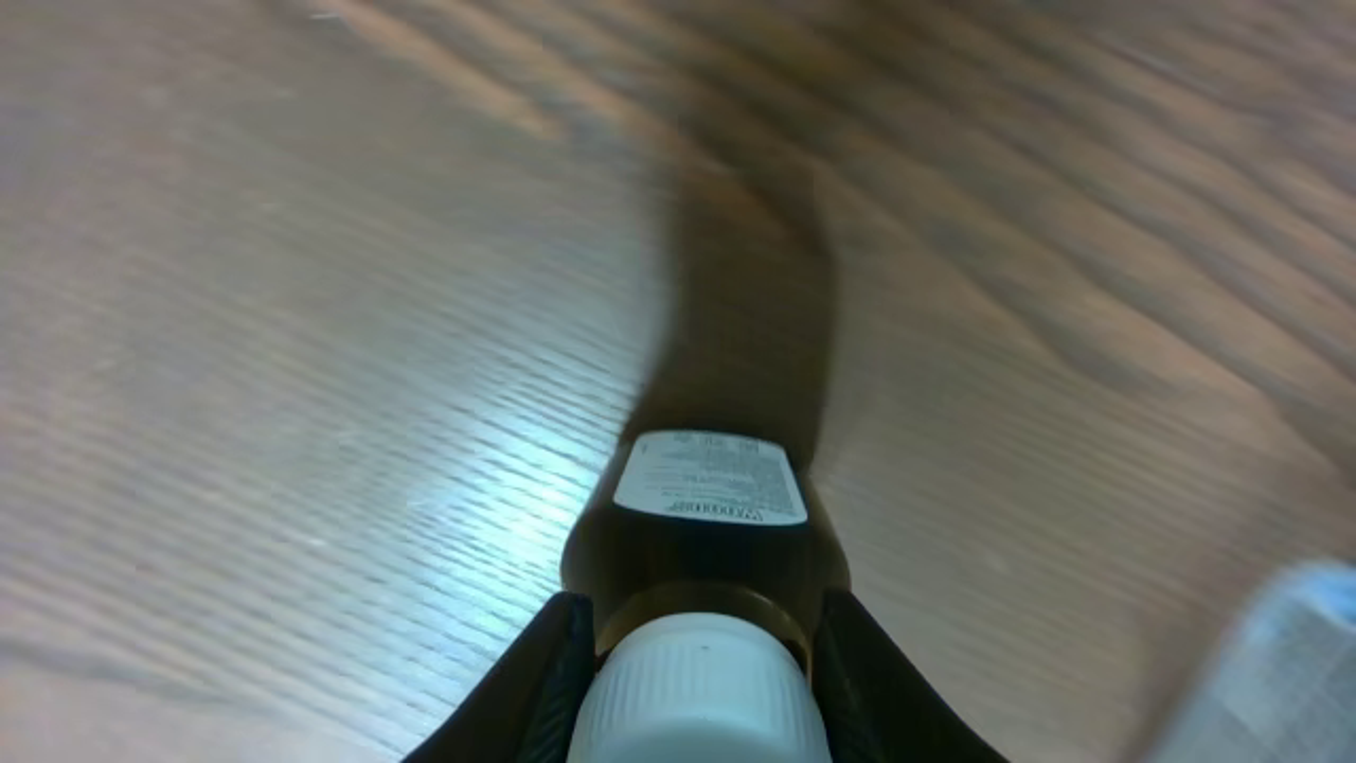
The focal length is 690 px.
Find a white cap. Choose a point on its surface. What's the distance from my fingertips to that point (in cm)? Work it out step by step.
Where the fingertips would meet: at (678, 627), depth ≈ 9.5 cm
White cap: at (700, 691), depth ≈ 7.2 cm
Forward = object depth − fingertip depth = 7.2 − 9.5 = -2.3 cm
Right of the fingertips ≈ 0.3 cm
Down from the fingertips ≈ -0.1 cm
Distance = √(forward² + right² + down²) = √((-2.3)² + 0.3² + (-0.1)²) = 2.3 cm
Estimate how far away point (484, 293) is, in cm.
17.3
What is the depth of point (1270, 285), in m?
0.171
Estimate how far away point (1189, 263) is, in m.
0.170
